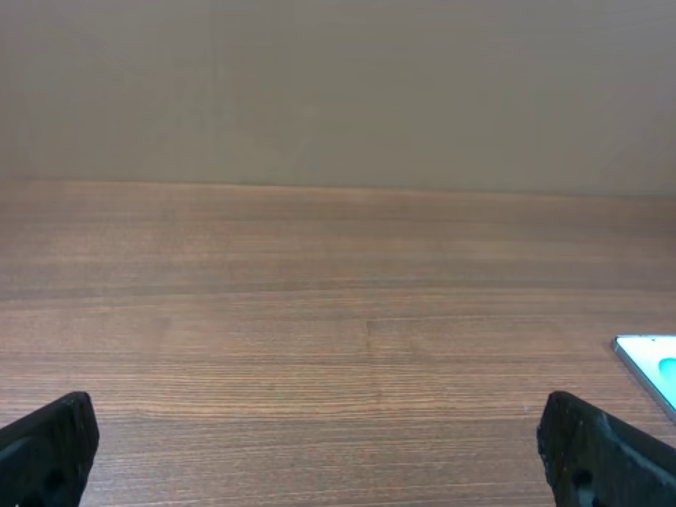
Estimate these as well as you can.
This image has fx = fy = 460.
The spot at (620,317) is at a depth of 41.9 cm.
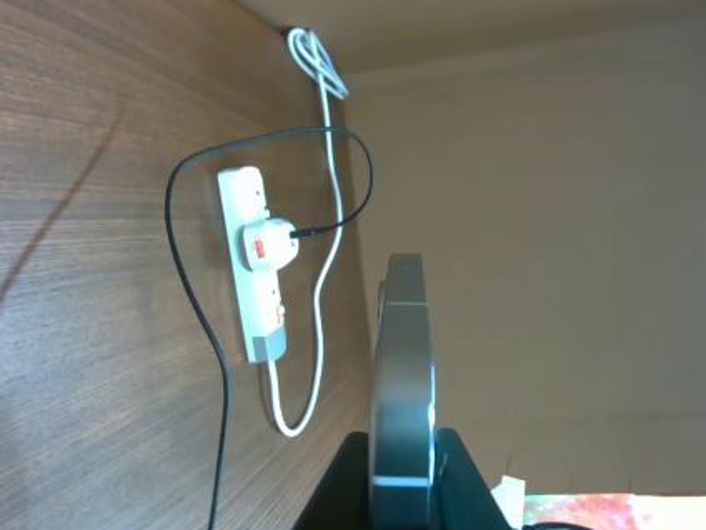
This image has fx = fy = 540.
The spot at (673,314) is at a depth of 81.2 cm.
